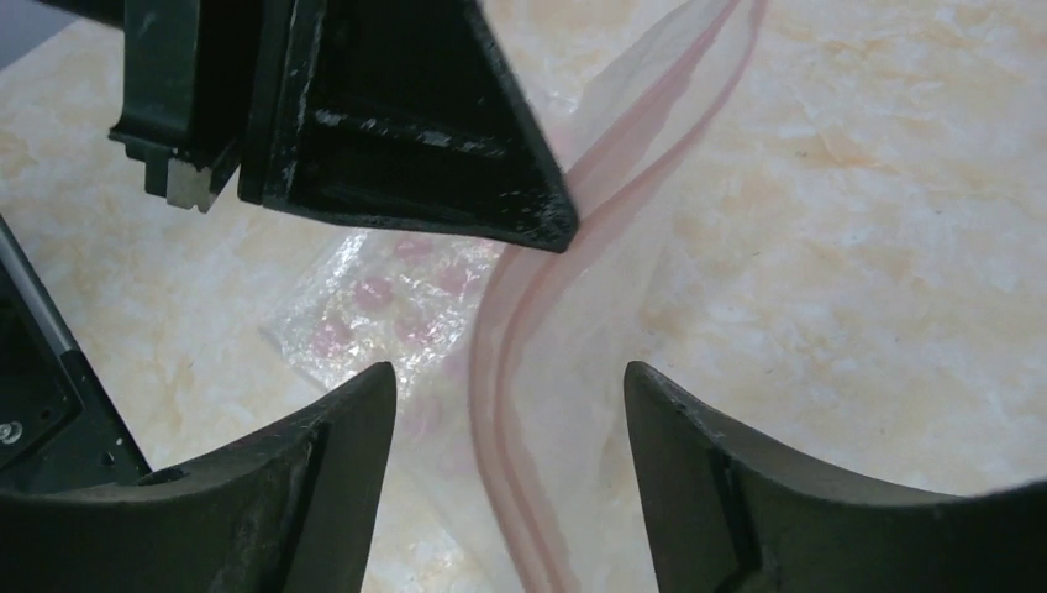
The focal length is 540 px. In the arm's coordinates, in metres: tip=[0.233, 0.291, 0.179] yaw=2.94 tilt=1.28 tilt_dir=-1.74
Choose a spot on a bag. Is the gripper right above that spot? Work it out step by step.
Bag: at (510, 447)
Spot straight below the gripper: (545, 454)
Offset right in the picture ≈ -0.019 m
Offset up in the picture ≈ 0.004 m
Picture right, in the arm's axes = (cos(yaw), sin(yaw)) = (cos(2.94), sin(2.94)) = (-0.980, 0.200)
Picture up, in the arm's axes = (-sin(yaw), cos(yaw)) = (-0.200, -0.980)
Move = offset right × picture right + offset up × picture up = -0.019 × (-0.980, 0.200) + 0.004 × (-0.200, -0.980) = (0.018, -0.008) m
New position = tip + move = (0.233, 0.291) + (0.018, -0.008) = (0.251, 0.283) m
Length of the move = √(0.018² + (-0.008)²) = 0.01970 m
Lined up (within 0.02 m)? 0.01970 < 0.02, so yes
